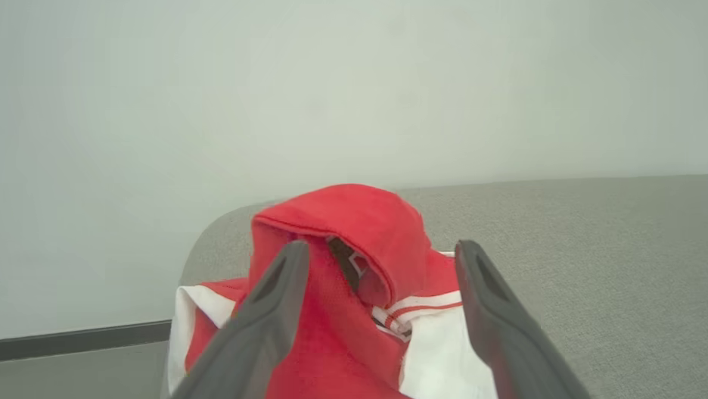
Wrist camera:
Along the viewing direction, how far away is the seat at [667, 281]? I need it in m. Answer: 0.340 metres.
Pick the nearer of point [392, 77] and point [274, 313]. Answer: Point [274, 313].
How far is point [467, 17] from where the picture was taken? I need it in m. Answer: 0.453 metres.
If you measured straight from point [392, 77] to the seat at [667, 281] with a ruler, what would you get? I need it in m. Answer: 0.389 metres.
